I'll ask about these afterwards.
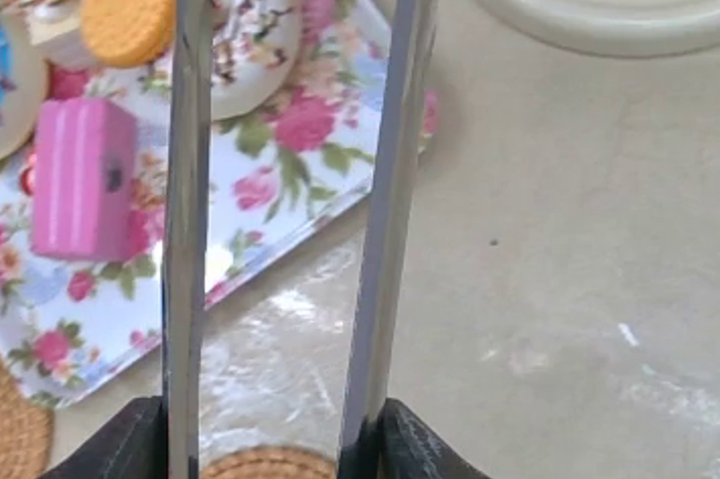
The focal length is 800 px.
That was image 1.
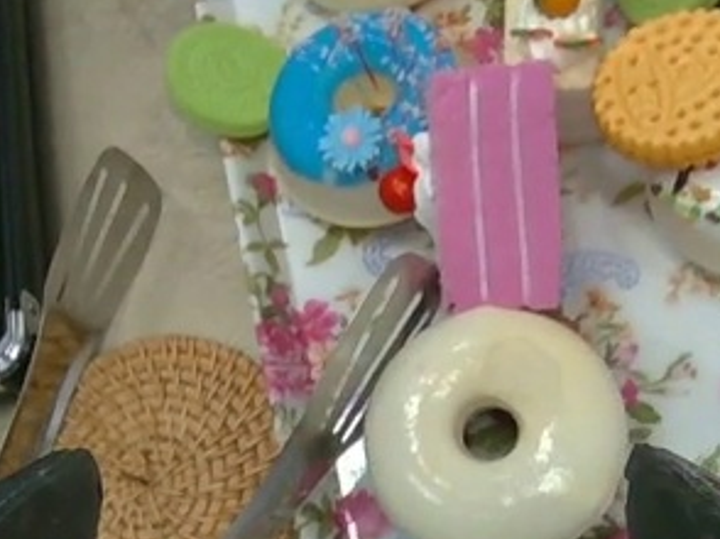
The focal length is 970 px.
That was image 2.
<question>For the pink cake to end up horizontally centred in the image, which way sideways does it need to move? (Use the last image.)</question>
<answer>Left.</answer>
